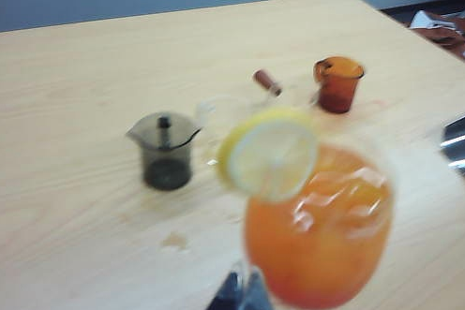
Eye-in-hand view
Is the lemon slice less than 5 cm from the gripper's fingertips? no
